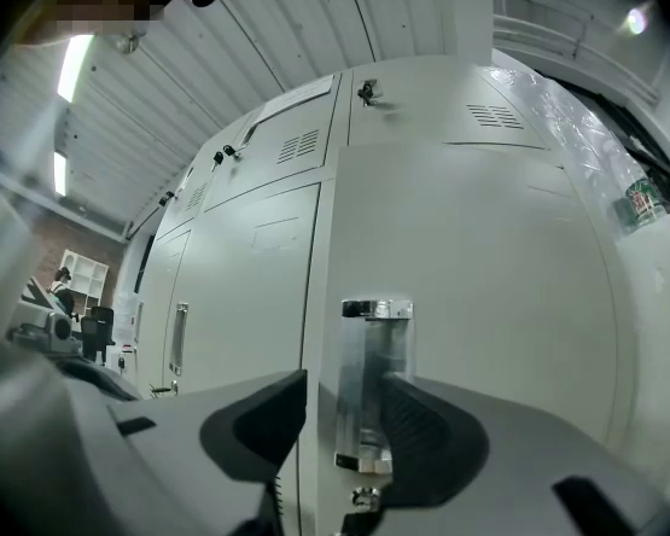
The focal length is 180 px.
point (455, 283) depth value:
12.0 cm
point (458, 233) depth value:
13.2 cm
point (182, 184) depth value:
48.3 cm
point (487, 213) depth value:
12.7 cm
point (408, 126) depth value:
19.6 cm
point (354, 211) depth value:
17.6 cm
